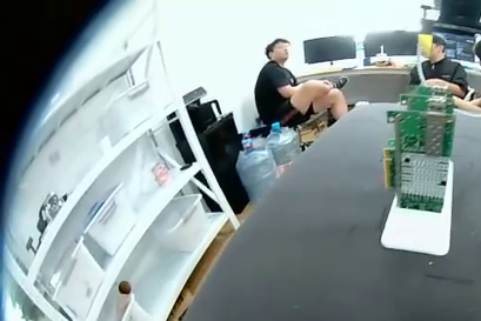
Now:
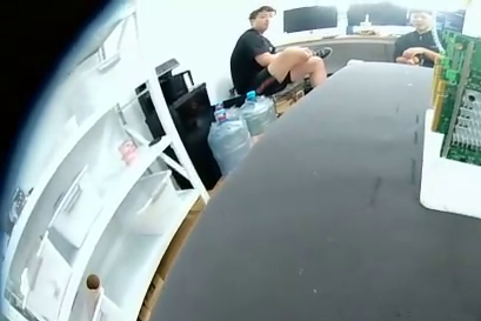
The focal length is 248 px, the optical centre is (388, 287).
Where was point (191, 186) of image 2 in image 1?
[220, 209]
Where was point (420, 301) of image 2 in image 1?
[365, 317]
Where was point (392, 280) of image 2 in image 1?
[348, 302]
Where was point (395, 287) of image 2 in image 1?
[349, 307]
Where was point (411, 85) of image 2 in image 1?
hidden
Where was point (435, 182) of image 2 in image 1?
[397, 226]
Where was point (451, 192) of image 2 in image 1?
[404, 234]
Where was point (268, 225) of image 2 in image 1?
[272, 259]
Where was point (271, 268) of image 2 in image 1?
[270, 290]
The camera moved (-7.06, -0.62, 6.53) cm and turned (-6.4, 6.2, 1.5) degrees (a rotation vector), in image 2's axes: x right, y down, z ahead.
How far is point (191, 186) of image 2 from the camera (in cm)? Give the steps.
Match in image 1: (220, 209)
Lens distortion: too large to triangulate
Depth ≈ 109.4 cm
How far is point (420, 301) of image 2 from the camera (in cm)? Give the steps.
Match in image 1: (365, 317)
Lens distortion: small
With the camera's turn undone = (365, 317) rotated by (6.4, -6.2, -1.5) degrees = (338, 290)
Shift in x = 338 - 420 = -82 px
Pixels from centre = 338 - 388 = -50 px
Depth = (focal length × move right - pixels from centre × move ahead) / shift = (248 × (-7.06) - (-50) × 6.53) / (-82) = (-1750.88 - (-326.5)) / (-82) = -1424.38 / (-82) = 17.4 cm
